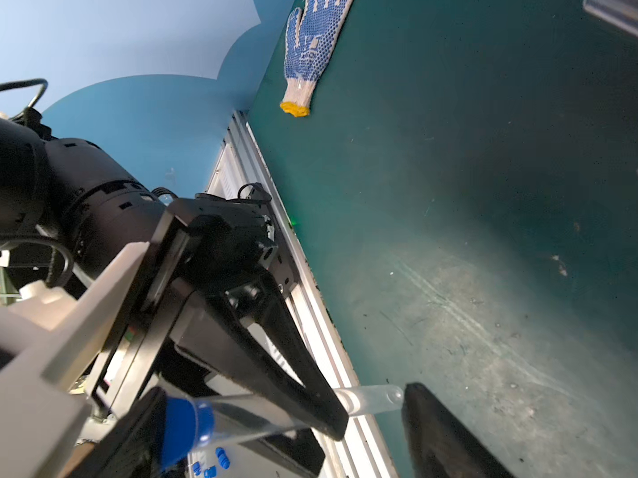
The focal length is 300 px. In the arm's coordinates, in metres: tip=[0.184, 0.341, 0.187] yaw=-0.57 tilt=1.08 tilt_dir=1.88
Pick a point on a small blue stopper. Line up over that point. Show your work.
Small blue stopper: pixel (187, 426)
Where the gripper would land: (509, 343)
Error right in the image ≈ -0.015 m
Error up in the image ≈ -0.005 m
Image right, in the arm's axes = (cos(yaw), sin(yaw)) = (cos(-0.57), sin(-0.57)) = (0.842, -0.540)
Image up, in the arm's axes = (-sin(yaw), cos(yaw)) = (0.540, 0.842)
Move = error right × image right + error up × image up = -0.015 × (0.842, -0.540) + (-0.005) × (0.540, 0.842) = (-0.015, 0.004) m
Target = tip + move = (0.184, 0.341) + (-0.015, 0.004) = (0.169, 0.345) m
Distance to move = √((-0.015)² + 0.004²) = 0.016 m
Lined up already (within 0.02 m)? 0.016 < 0.02, so yes
